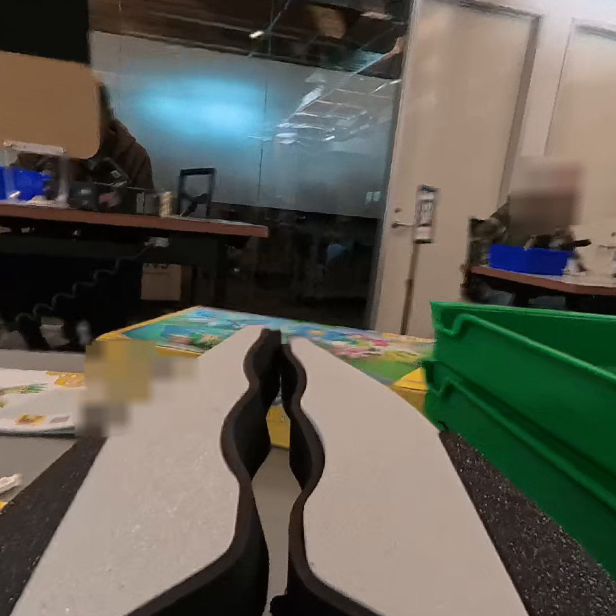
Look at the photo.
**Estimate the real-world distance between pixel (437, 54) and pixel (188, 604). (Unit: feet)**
Looks like 14.8 feet.

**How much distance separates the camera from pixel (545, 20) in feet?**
That's 14.0 feet.

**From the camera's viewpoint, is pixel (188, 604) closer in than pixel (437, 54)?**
Yes.

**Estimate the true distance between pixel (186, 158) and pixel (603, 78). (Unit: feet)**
Roughly 10.4 feet in a straight line.

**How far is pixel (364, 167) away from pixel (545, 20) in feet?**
That's roughly 5.2 feet.

